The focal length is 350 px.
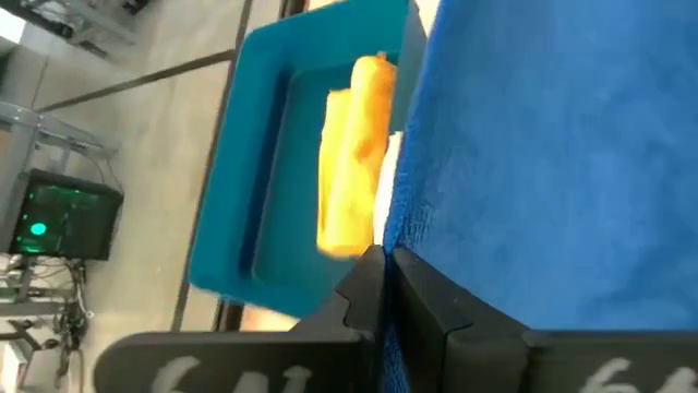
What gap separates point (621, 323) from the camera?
0.177m

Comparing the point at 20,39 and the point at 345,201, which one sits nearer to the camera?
the point at 345,201

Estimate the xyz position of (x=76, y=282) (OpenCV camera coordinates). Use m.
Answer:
(-1.723, 0.510, 2.186)

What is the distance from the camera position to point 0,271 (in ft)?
6.564

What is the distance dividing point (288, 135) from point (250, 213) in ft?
0.298

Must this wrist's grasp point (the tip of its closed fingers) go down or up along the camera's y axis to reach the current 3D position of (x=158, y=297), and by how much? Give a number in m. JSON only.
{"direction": "down", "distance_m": 0.486}

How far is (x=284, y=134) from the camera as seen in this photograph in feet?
1.243

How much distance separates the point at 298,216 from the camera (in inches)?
13.51

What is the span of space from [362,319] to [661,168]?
21.7cm

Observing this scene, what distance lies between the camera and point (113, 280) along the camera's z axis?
6.858ft

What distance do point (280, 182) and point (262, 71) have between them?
0.382ft

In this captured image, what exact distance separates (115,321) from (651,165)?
2.451 m

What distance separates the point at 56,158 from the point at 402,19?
2.917m

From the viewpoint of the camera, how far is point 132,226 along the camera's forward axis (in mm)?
2125

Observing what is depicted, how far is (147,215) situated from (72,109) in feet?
6.028

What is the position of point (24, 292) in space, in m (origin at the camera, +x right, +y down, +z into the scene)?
(-1.943, 0.541, 2.074)

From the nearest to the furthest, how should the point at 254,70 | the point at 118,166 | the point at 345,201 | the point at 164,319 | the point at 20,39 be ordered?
the point at 345,201 < the point at 254,70 < the point at 164,319 < the point at 118,166 < the point at 20,39

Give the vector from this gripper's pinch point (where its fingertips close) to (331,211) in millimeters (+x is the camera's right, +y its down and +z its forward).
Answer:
(-26, -11, 164)

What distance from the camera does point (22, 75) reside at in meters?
3.363

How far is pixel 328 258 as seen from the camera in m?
0.313

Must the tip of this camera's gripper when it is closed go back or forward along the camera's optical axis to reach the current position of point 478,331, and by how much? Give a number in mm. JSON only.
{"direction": "back", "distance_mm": 52}

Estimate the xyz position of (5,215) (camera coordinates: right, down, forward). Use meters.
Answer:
(-1.795, 0.077, 1.813)

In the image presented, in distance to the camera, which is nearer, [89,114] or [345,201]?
[345,201]

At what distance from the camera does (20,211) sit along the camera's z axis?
1.863m

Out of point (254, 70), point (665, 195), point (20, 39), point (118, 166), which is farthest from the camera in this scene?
point (20, 39)

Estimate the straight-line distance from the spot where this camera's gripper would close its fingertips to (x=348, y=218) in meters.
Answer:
0.158

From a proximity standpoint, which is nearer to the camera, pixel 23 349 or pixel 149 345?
pixel 149 345
